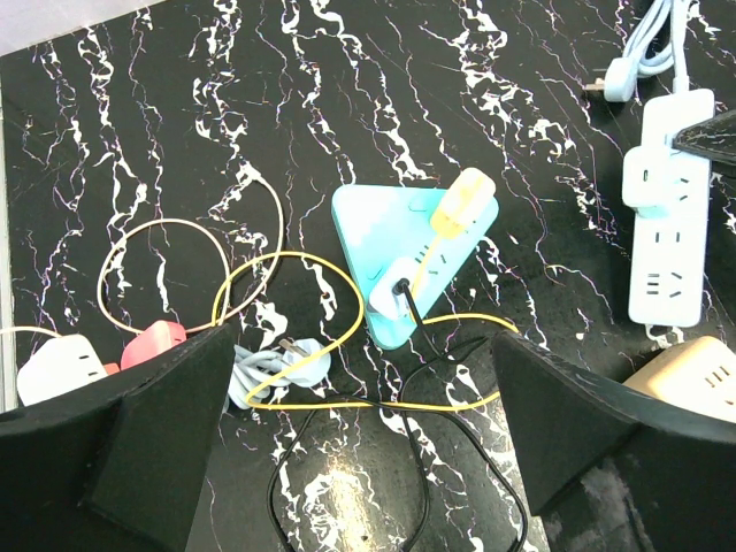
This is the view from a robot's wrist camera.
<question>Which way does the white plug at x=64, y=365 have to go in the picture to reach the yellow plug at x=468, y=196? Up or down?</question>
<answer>up</answer>
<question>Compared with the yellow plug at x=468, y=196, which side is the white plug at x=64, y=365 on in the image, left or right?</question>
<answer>left</answer>
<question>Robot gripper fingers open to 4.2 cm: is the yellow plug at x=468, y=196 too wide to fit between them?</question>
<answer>no</answer>
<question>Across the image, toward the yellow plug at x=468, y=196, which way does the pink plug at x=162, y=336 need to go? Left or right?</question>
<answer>right</answer>
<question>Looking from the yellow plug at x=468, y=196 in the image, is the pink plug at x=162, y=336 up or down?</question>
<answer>down</answer>
